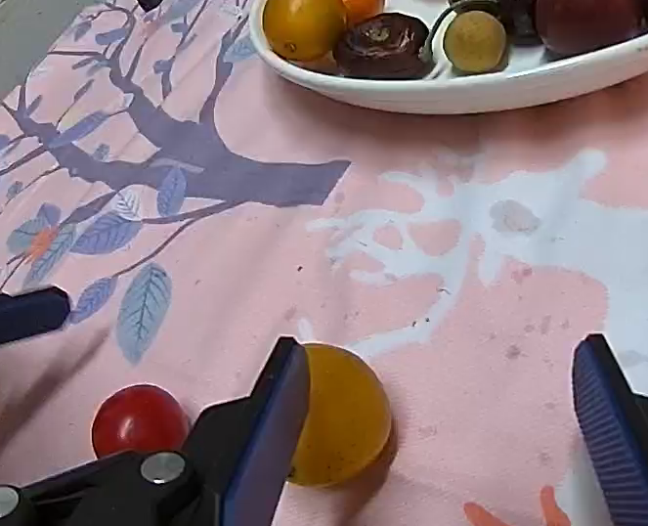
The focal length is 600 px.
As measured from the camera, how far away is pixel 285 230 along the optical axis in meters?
0.226

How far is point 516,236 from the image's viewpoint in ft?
0.589

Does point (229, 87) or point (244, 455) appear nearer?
point (244, 455)

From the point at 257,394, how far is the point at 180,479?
0.027 m

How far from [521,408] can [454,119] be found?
0.120 m

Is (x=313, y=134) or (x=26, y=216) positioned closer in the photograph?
(x=313, y=134)

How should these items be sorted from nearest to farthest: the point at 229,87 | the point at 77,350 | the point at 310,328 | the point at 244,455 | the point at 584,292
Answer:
the point at 244,455
the point at 584,292
the point at 310,328
the point at 77,350
the point at 229,87

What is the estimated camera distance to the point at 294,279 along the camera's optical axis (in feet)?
0.689

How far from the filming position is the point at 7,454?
219mm

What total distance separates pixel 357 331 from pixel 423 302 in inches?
0.88

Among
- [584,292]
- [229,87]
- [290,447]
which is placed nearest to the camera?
[290,447]

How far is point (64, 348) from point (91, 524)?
17.8cm

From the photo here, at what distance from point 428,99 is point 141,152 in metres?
0.180

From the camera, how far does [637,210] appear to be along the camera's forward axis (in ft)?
0.541

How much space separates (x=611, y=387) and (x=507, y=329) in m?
0.067

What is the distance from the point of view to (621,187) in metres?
0.172

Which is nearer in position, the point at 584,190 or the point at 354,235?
the point at 584,190

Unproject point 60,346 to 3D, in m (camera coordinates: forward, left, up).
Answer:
(0.243, 0.116, -0.038)

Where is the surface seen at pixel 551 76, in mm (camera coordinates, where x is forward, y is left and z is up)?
(169, -69, 57)

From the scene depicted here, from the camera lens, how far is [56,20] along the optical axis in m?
1.232

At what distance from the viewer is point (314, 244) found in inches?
8.47

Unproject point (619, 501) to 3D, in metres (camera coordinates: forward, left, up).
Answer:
(0.083, -0.045, -0.040)

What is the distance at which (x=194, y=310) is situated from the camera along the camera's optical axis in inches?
8.79
